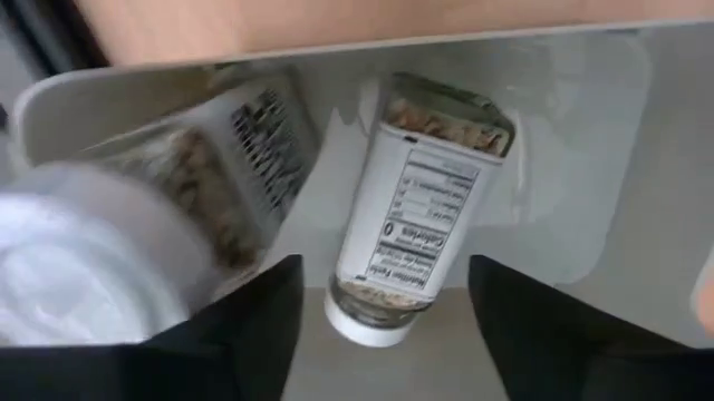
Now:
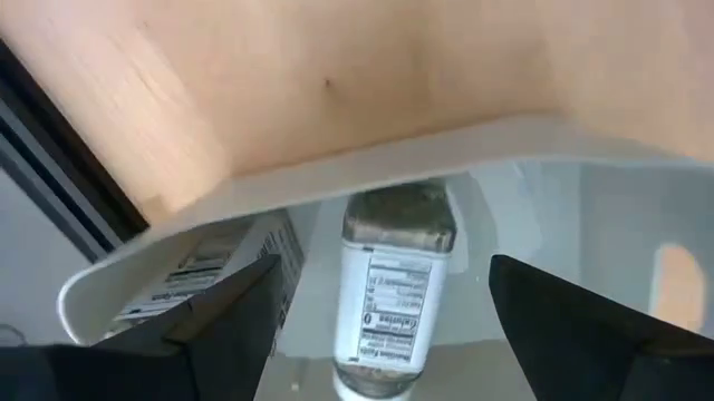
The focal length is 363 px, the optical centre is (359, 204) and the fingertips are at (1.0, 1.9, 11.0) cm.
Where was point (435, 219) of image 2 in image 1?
[489, 117]
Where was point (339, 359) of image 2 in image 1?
[343, 275]
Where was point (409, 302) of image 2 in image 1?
[442, 214]
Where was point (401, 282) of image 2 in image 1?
[437, 187]
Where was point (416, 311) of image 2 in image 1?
[447, 227]
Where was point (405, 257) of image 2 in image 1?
[451, 157]
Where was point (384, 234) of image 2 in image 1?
[431, 124]
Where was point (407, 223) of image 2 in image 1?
[459, 117]
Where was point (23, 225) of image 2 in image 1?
out of view
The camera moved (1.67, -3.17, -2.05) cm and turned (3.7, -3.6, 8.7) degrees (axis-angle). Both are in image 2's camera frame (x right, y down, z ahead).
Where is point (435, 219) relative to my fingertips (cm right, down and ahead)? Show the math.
In image 1: (489, 117)
Lens distortion: small
Without the rotation = (489, 117) rotated by (-3.7, 3.6, -8.7) degrees = (500, 119)
Parallax in y = 119 − 219 = -100 px
Pixels from centre = 119 − 204 = -85 px
Depth = (focal length × move down − pixels from centre × move ahead) / parallax = (363 × (-3.17) − (-85) × (-2.05)) / (-100) = (-1150.71 − 174.25) / (-100) = -1324.96 / (-100) = 13.2 cm
Right of the camera = (x − centre x) × depth / focal length = (435 − 359) × 13.2 / 363 = 2.8 cm
Down from the camera = (y − centre y) × depth / focal length = (219 − 204) × 13.2 / 363 = 0.5 cm
From the fingertips = (right, down, depth) − fingertips = (2.8, 0.5, 13.2) − (1.0, 1.9, 11.0) = (1.8, -1.4, 2.2) cm
Between the fingers? no
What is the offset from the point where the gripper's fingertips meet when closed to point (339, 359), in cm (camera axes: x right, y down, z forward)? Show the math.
In image 1: (343, 275)
Lens distortion: small
Without the rotation = (343, 275) rotated by (-3.7, 3.6, -8.7) degrees = (379, 300)
Parallax in y = 300 − 359 = -59 px
Pixels from centre = 300 − 204 = 96 px
Depth = (focal length × move down − pixels from centre × move ahead) / parallax = (363 × (-3.17) − 96 × (-2.05)) / (-59) = (-1150.71 − (-196.8)) / (-59) = -953.91 / (-59) = 16.2 cm
Right of the camera = (x − centre x) × depth / focal length = (339 − 359) × 16.2 / 363 = -0.9 cm
Down from the camera = (y − centre y) × depth / focal length = (359 − 204) × 16.2 / 363 = 6.9 cm
From the fingertips = (right, down, depth) − fingertips = (-0.9, 6.9, 16.2) − (1.0, 1.9, 11.0) = (-1.9, 5.0, 5.2) cm
Between the fingers? no
